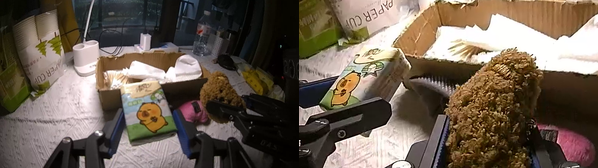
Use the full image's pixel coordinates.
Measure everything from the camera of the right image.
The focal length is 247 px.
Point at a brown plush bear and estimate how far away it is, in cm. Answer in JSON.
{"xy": [492, 126], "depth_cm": 9.1}
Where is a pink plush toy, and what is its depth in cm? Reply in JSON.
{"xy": [572, 146], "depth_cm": 17.1}
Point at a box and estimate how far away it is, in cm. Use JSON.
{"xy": [591, 98], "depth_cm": 19.2}
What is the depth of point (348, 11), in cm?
39.4
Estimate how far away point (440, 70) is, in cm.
23.4
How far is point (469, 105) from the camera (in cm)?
10.2
